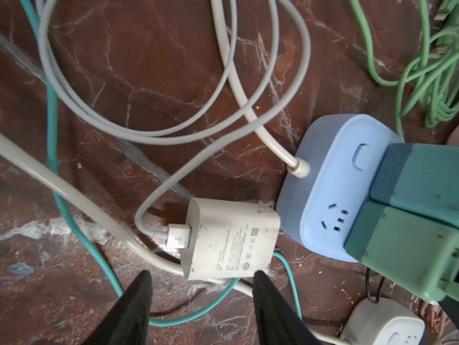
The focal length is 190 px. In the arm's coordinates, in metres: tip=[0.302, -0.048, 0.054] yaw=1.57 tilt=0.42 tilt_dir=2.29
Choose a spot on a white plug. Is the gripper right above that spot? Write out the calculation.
White plug: pixel (229, 239)
Where the gripper would land: (188, 256)
Offset right in the image ≈ 0.027 m
Offset up in the image ≈ 0.006 m
Image right, in the arm's axes = (cos(yaw), sin(yaw)) = (cos(1.57), sin(1.57)) = (0.001, 1.000)
Image up, in the arm's axes = (-sin(yaw), cos(yaw)) = (-1.000, 0.001)
Move = offset right * image right + offset up * image up = 0.027 * (0.001, 1.000) + 0.006 * (-1.000, 0.001) = (-0.006, 0.027) m
Target = tip + move = (0.302, -0.048) + (-0.006, 0.027) = (0.296, -0.021) m
Length of the move = sqrt((-0.006)^2 + 0.027^2) = 0.028 m
Lined up (within 0.02 m)? 0.028 >= 0.02, so no
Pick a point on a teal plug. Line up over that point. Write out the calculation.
Teal plug: pixel (429, 182)
Where the gripper would land: (188, 256)
Offset right in the image ≈ 0.139 m
Offset up in the image ≈ 0.041 m
Image right, in the arm's axes = (cos(yaw), sin(yaw)) = (cos(1.57), sin(1.57)) = (0.001, 1.000)
Image up, in the arm's axes = (-sin(yaw), cos(yaw)) = (-1.000, 0.001)
Move = offset right * image right + offset up * image up = 0.139 * (0.001, 1.000) + 0.041 * (-1.000, 0.001) = (-0.041, 0.139) m
Target = tip + move = (0.302, -0.048) + (-0.041, 0.139) = (0.261, 0.091) m
Length of the move = sqrt((-0.041)^2 + 0.139^2) = 0.145 m
Lined up before moving (within 0.02 m)? 0.145 >= 0.02, so no
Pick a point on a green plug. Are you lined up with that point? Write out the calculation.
Green plug: pixel (405, 248)
Where the gripper would land: (188, 256)
Offset right in the image ≈ 0.125 m
Offset up in the image ≈ 0.003 m
Image right, in the arm's axes = (cos(yaw), sin(yaw)) = (cos(1.57), sin(1.57)) = (0.001, 1.000)
Image up, in the arm's axes = (-sin(yaw), cos(yaw)) = (-1.000, 0.001)
Move = offset right * image right + offset up * image up = 0.125 * (0.001, 1.000) + 0.003 * (-1.000, 0.001) = (-0.003, 0.125) m
Target = tip + move = (0.302, -0.048) + (-0.003, 0.125) = (0.299, 0.077) m
Length of the move = sqrt((-0.003)^2 + 0.125^2) = 0.125 m
Lined up (within 0.02 m)? 0.125 >= 0.02, so no
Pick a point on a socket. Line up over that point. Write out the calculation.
Socket: pixel (328, 191)
Where the gripper would land: (188, 256)
Offset right in the image ≈ 0.097 m
Offset up in the image ≈ 0.031 m
Image right, in the arm's axes = (cos(yaw), sin(yaw)) = (cos(1.57), sin(1.57)) = (0.001, 1.000)
Image up, in the arm's axes = (-sin(yaw), cos(yaw)) = (-1.000, 0.001)
Move = offset right * image right + offset up * image up = 0.097 * (0.001, 1.000) + 0.031 * (-1.000, 0.001) = (-0.031, 0.097) m
Target = tip + move = (0.302, -0.048) + (-0.031, 0.097) = (0.271, 0.049) m
Length of the move = sqrt((-0.031)^2 + 0.097^2) = 0.102 m
Lined up before moving (within 0.02 m)? 0.102 >= 0.02, so no
